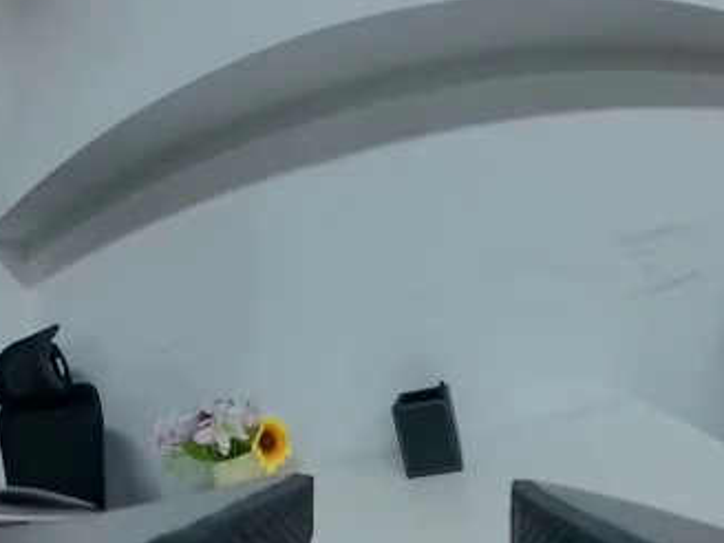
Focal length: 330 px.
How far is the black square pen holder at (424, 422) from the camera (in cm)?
49.2
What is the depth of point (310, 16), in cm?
42.6
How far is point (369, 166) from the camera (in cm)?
58.6
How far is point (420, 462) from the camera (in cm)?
47.9
